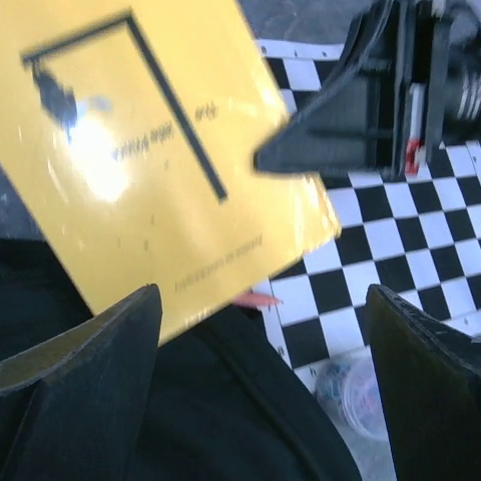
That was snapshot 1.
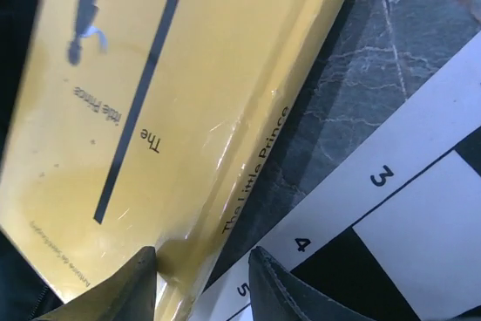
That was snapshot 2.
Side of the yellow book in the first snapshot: left.
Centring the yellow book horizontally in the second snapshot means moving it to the right.
